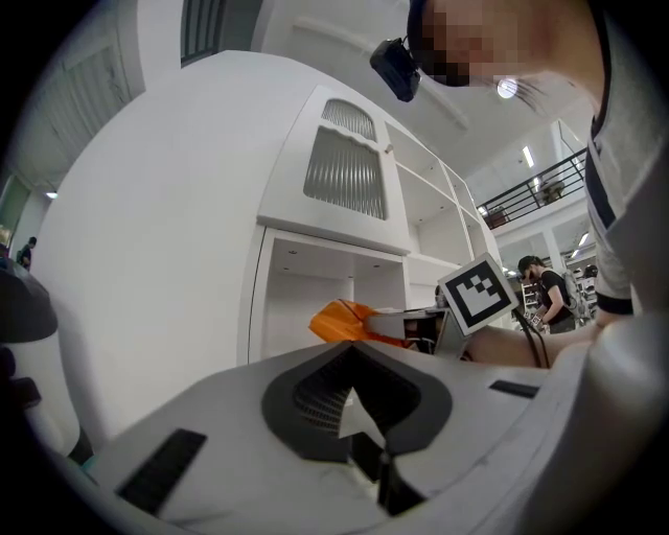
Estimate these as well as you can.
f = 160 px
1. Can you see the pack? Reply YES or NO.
YES.
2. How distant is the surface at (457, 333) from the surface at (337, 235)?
Approximately 21.9cm.
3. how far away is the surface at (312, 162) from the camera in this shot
Approximately 25.8cm.
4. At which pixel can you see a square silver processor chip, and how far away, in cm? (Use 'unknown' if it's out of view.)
unknown
